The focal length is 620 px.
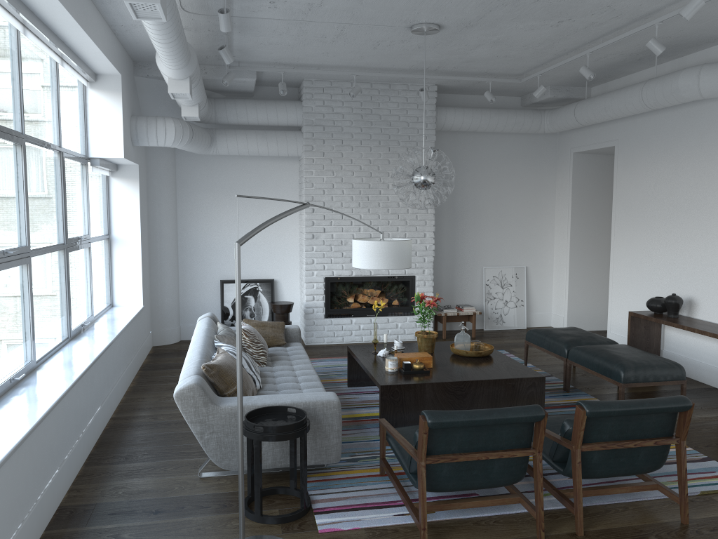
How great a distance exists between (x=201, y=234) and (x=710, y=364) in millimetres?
5878

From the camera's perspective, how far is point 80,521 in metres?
3.36

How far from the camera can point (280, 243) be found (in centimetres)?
812

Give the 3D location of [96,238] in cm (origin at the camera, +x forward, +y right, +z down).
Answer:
(617, -261, -31)

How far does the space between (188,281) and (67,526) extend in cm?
482

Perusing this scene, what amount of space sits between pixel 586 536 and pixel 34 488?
284cm

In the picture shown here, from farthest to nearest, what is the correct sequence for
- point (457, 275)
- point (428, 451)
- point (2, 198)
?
point (2, 198) > point (457, 275) > point (428, 451)

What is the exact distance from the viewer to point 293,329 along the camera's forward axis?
6.02 metres

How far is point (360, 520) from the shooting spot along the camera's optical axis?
335 centimetres

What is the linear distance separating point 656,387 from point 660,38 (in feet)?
10.6

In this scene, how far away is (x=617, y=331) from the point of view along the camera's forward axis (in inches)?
293

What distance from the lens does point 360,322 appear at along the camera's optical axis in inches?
307

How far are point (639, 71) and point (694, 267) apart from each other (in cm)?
234

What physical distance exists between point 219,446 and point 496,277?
5.84m

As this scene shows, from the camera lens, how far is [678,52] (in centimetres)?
615

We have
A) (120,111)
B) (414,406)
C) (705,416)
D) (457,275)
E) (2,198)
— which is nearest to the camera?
(414,406)

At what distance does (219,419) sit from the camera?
3.62m

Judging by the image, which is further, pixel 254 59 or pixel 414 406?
pixel 254 59

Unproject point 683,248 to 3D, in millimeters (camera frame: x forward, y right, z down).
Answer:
(6326, 3306, -210)

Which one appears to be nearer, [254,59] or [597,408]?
[597,408]

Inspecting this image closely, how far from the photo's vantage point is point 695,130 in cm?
614

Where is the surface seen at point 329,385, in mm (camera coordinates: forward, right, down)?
(5912, -277, 1103)

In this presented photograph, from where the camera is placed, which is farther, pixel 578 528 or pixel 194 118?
pixel 194 118
